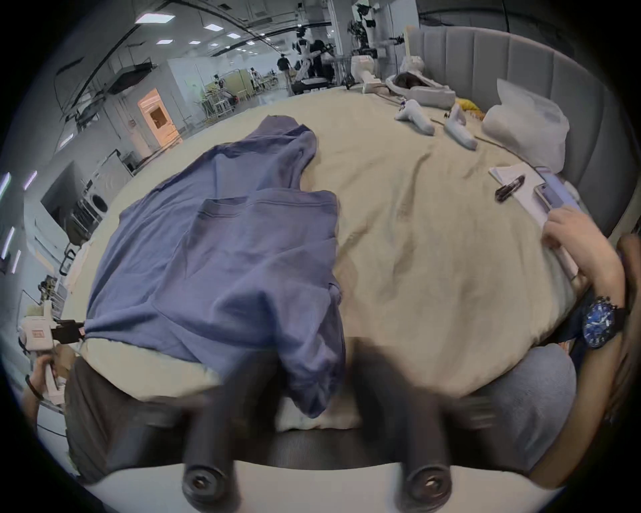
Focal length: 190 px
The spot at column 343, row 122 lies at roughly 34.6 centimeters from the camera.
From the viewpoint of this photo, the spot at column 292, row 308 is 9.9 centimeters away.
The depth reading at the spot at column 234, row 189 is 25.6 centimeters.
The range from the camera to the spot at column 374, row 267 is 15.1 centimeters.
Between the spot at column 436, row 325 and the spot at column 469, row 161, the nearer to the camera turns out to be the spot at column 436, row 325.
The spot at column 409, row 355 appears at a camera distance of 11.0 centimeters.
